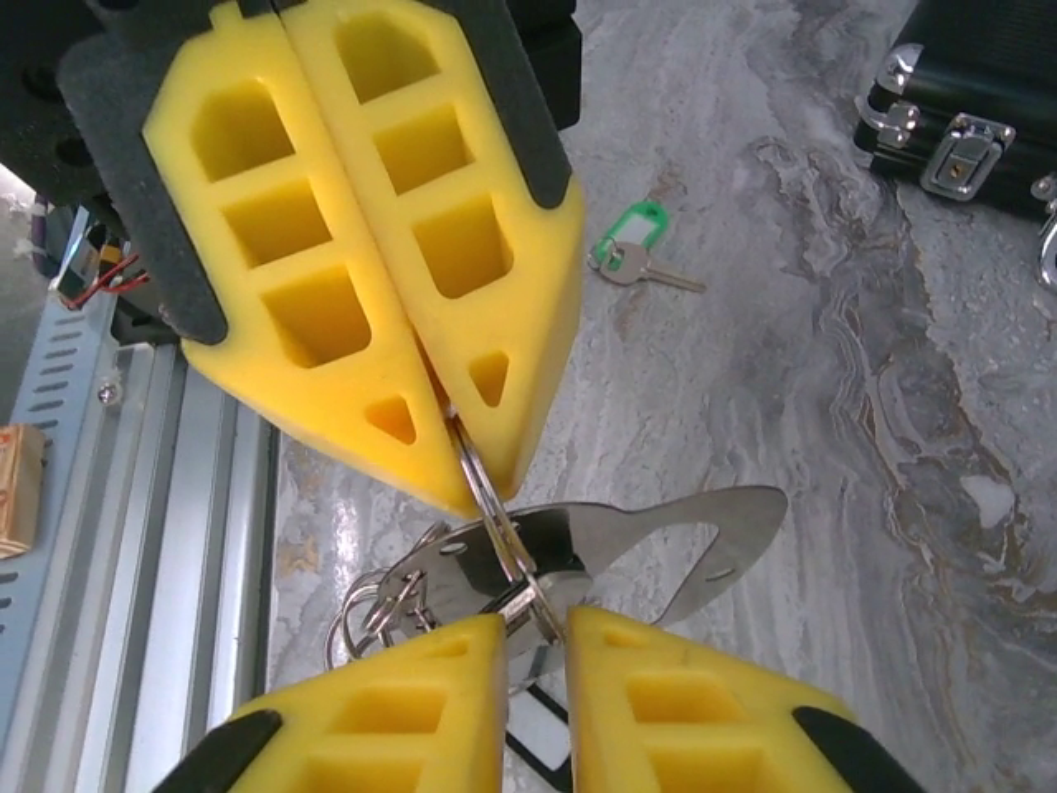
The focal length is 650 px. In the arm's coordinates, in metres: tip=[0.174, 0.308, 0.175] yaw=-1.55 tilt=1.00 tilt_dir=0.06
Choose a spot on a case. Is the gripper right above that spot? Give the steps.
Case: at (960, 106)
Spot straight below the gripper: (567, 734)
Gap right in the picture ≈ 0.191 m
Gap up in the picture ≈ 0.243 m
Picture right, in the arm's axes = (cos(yaw), sin(yaw)) = (cos(-1.55), sin(-1.55)) = (0.021, -1.000)
Picture up, in the arm's axes = (-sin(yaw), cos(yaw)) = (1.000, 0.021)
Move = gap right · picture right + gap up · picture up = 0.191 · (0.021, -1.000) + 0.243 · (1.000, 0.021) = (0.247, -0.186) m
Target = tip + move = (0.174, 0.308) + (0.247, -0.186) = (0.421, 0.122) m
Length of the move = √(0.247² + (-0.186)²) = 0.309 m
Lined up (within 0.02 m)? 0.309 ≥ 0.02, so no
